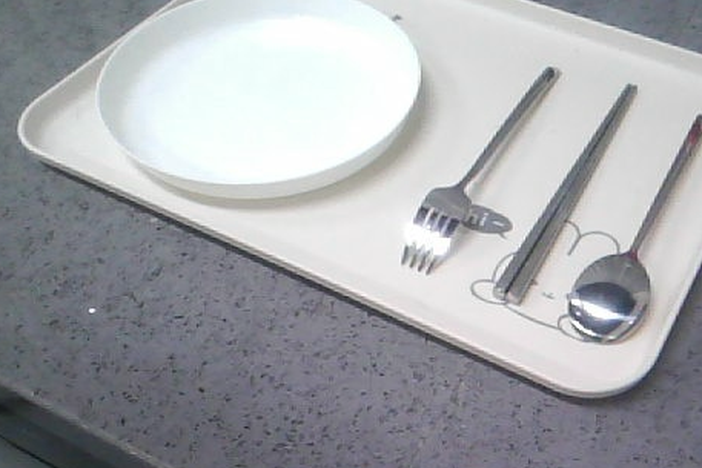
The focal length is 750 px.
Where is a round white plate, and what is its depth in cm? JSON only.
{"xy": [241, 97], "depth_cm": 45.6}
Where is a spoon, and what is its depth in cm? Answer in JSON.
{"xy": [610, 292], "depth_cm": 36.7}
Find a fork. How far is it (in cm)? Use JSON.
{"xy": [444, 210], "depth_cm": 39.4}
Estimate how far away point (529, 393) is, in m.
0.348
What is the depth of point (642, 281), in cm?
36.6
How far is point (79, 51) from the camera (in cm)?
49.0
